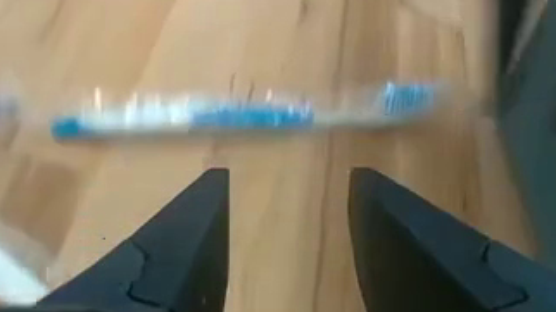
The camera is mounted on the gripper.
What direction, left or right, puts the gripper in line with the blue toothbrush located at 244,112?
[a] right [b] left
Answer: [b] left
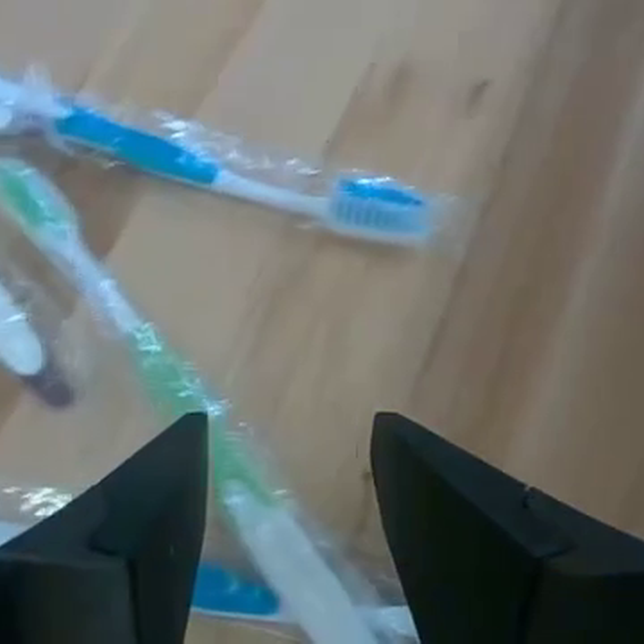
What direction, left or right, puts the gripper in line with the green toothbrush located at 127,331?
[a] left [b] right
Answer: [a] left
